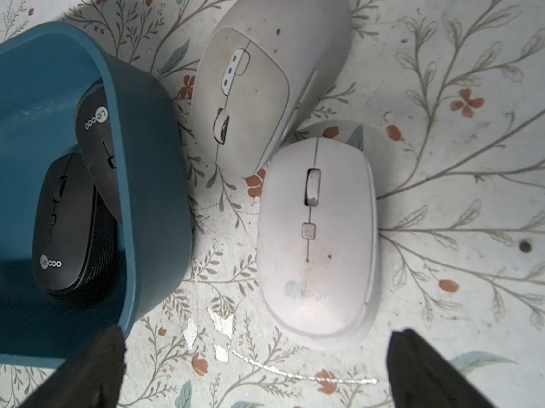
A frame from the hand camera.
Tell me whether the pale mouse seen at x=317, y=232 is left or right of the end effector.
right

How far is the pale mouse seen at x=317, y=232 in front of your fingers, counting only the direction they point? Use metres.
0.059

